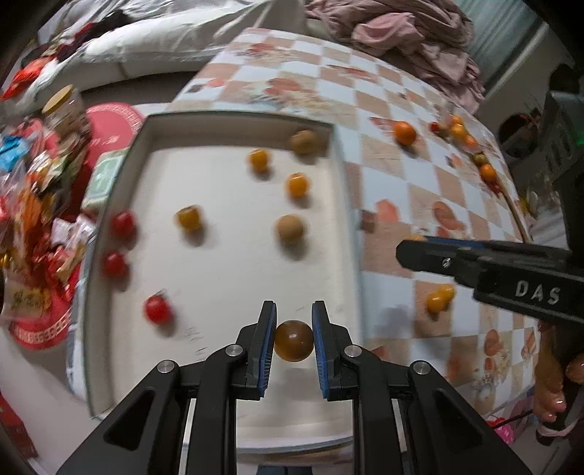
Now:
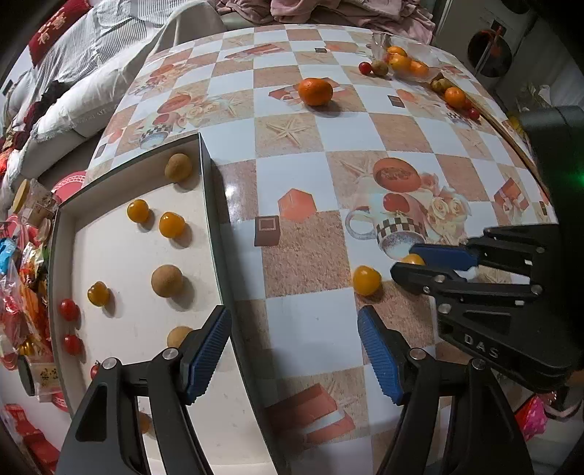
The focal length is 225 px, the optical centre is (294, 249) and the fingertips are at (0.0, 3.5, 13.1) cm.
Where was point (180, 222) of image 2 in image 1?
[308, 187]
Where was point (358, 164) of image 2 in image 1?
[424, 199]
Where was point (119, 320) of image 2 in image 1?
[205, 252]
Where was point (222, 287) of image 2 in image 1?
[353, 253]
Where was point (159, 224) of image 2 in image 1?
[287, 180]
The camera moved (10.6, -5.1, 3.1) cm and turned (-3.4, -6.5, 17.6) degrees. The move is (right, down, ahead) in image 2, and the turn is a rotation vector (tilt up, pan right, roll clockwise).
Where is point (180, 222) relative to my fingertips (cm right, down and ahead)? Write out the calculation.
Same point in image 1: (308, 187)
Lens distortion: too large to triangulate
Depth ≈ 16.3 cm
Right of the camera ≈ -9.1 cm
Down from the camera ≈ -2.2 cm
From the fingertips = (right, down, depth) - fingertips = (-9.1, -2.2, 16.3) - (0.0, 3.5, 13.1) = (-9.1, -5.7, 3.2) cm
Between the fingers? no
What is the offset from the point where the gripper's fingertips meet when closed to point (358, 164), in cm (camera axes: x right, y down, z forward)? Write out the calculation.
Same point in image 1: (424, 199)
Lens distortion: too large to triangulate
Depth ≈ 19.6 cm
Right of the camera ≈ 6.0 cm
Down from the camera ≈ -8.0 cm
From the fingertips = (right, down, depth) - fingertips = (6.0, -8.0, 19.6) - (0.0, 3.5, 13.1) = (6.0, -11.5, 6.5) cm
Between the fingers? no
